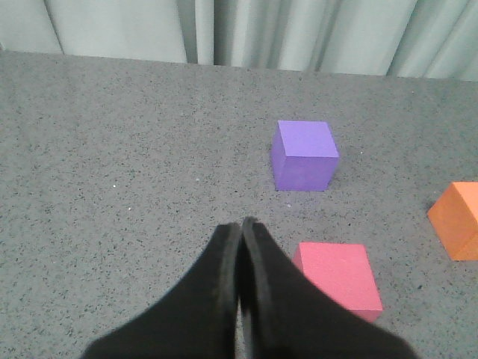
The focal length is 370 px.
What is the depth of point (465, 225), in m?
0.38
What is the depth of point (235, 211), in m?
0.41
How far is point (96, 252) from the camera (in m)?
0.36
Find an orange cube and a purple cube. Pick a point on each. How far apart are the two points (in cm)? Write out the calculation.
Orange cube: at (453, 213), depth ≈ 39.4 cm
Purple cube: at (304, 153), depth ≈ 40.4 cm
Difference across the image ≈ 16.9 cm
Depth difference = 40.4 − 39.4 = 1.0 cm
Straight-line distance = √(difference across the image² + depth difference²) = √(16.9² + 1.0²) = 16.9 cm
